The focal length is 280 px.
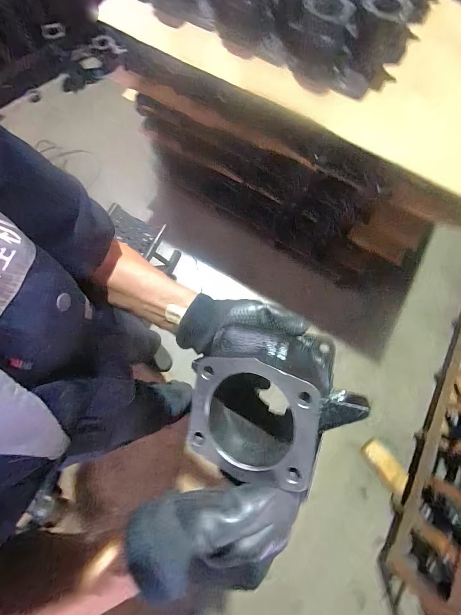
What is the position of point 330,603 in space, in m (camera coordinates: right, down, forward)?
(0.373, 1.077, 1.145)

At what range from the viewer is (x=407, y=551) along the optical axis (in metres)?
1.083

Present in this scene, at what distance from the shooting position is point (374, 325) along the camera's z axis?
4.240 ft

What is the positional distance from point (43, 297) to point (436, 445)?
1.433 metres

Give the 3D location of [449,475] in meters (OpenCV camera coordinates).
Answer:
(0.785, 0.586, 1.039)

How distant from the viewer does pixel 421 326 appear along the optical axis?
1411 mm

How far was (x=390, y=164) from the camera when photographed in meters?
0.688

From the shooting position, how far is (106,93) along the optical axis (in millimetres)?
1475

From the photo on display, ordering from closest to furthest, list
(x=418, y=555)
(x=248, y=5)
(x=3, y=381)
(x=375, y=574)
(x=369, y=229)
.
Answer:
(x=3, y=381), (x=248, y=5), (x=369, y=229), (x=418, y=555), (x=375, y=574)

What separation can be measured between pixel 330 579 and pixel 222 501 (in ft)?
4.541

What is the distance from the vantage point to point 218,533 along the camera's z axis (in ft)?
0.693

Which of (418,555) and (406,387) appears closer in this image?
(418,555)

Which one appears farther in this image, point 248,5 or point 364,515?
point 364,515

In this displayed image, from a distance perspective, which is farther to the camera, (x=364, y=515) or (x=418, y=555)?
(x=364, y=515)

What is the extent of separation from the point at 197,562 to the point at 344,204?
0.931 m

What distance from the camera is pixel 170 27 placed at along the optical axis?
716 millimetres

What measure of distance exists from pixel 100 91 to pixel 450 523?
247.2 cm

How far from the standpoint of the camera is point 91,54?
1.468 meters

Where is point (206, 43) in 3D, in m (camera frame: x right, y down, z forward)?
(-0.067, -0.745, 0.714)

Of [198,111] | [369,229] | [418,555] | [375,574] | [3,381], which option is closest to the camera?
[3,381]

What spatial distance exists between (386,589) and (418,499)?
37.4cm

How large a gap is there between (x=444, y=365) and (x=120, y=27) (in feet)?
5.649

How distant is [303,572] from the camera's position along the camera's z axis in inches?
48.58
